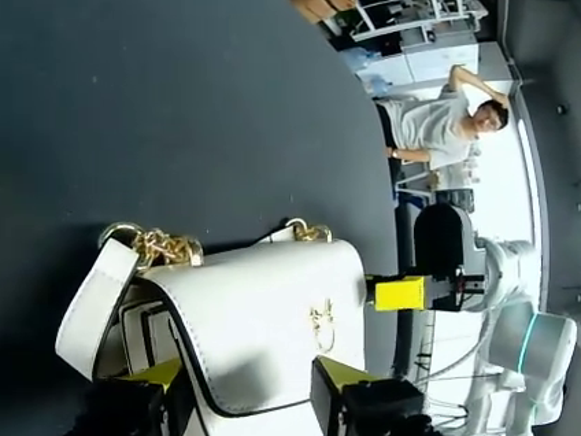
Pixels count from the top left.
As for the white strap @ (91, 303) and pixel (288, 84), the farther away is pixel (288, 84).
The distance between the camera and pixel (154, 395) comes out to 6.5 cm.
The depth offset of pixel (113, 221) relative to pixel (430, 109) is -134.1 cm.
